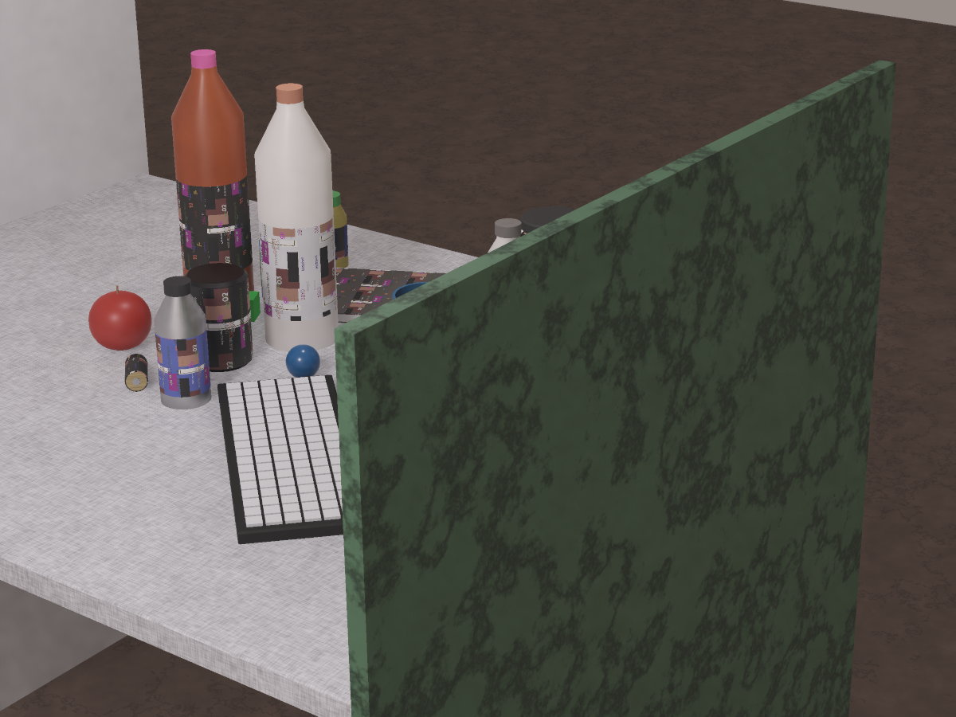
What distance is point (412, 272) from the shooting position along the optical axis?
2590mm

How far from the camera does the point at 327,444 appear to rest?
212.5 cm

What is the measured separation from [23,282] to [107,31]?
1.530 ft

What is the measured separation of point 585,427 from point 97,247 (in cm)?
108.0

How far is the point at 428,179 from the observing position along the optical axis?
528.9cm

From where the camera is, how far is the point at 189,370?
2231 millimetres

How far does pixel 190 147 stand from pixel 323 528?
0.673 meters

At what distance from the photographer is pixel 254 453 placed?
210.9 centimetres

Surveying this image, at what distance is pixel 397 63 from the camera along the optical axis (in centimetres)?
633.6

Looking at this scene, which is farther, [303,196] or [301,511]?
[303,196]

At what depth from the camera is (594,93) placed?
600.0 cm

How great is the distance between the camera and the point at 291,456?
6.913 feet

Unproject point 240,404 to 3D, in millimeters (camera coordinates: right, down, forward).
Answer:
(-260, 50, 2219)

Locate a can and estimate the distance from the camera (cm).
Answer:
(225, 313), 231.0 cm

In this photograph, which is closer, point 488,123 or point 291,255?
point 291,255

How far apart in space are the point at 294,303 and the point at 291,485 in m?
0.379

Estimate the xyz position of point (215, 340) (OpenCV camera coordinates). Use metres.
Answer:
(-0.301, -0.021, 2.321)
